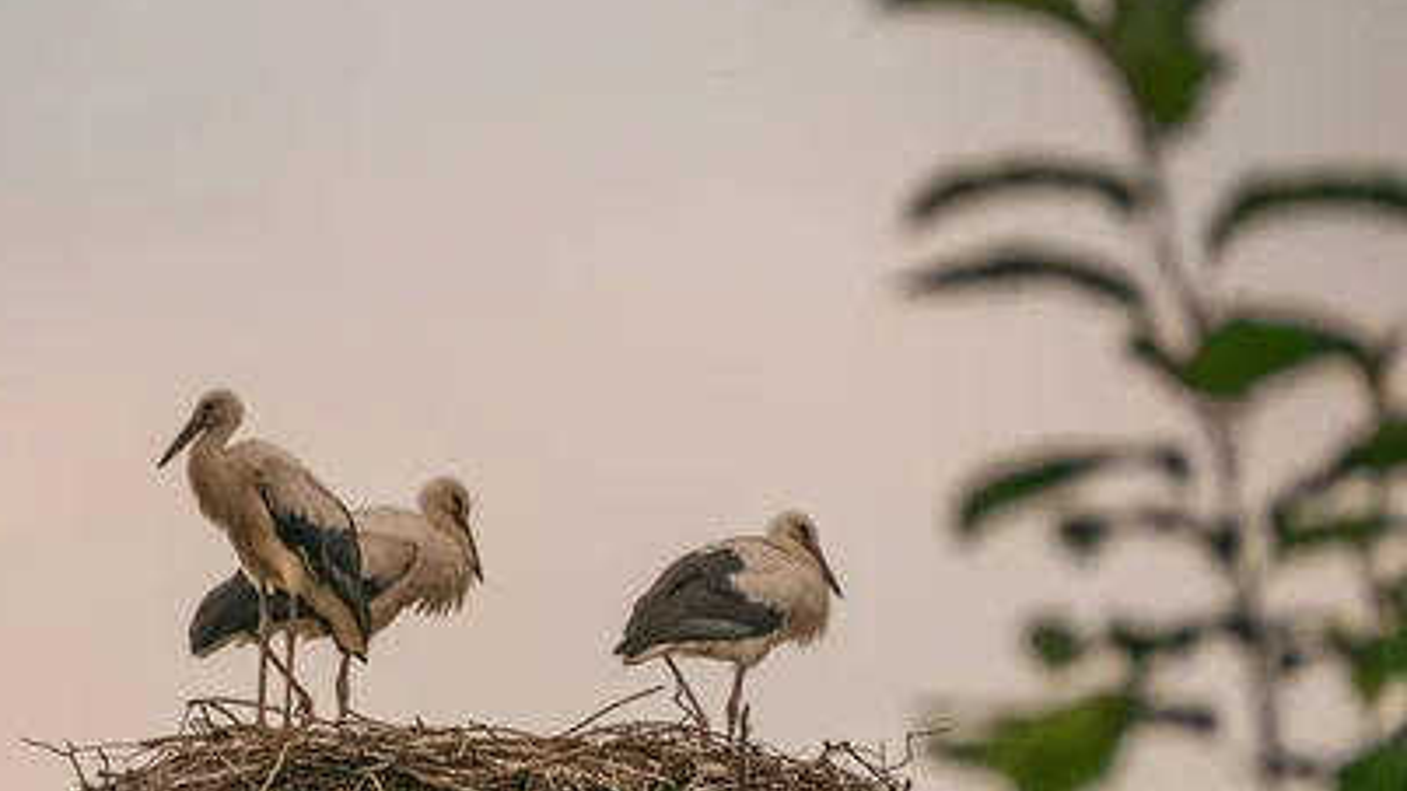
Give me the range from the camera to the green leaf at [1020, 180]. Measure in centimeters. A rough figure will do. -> 156
